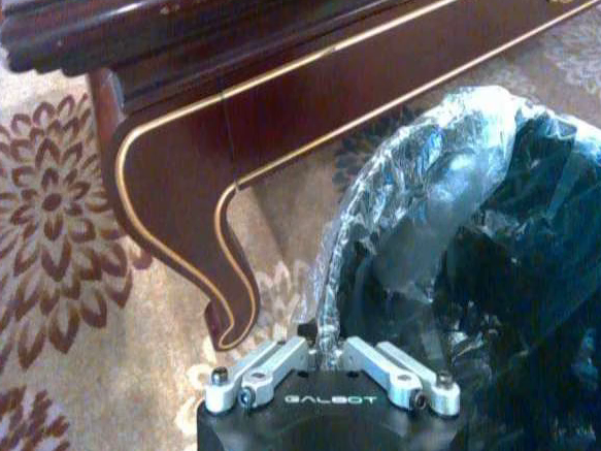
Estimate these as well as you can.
**Question:** So how far away from us is pixel x=126, y=286 in this picture (centimeters)?
**Answer:** 69.1

**Question:** At what distance from the camera does pixel x=153, y=55 appear (centimeters)?
**Answer:** 24.6

**Question:** please estimate depth for pixel x=320, y=158
Give it in centimeters.
**Answer:** 84.0

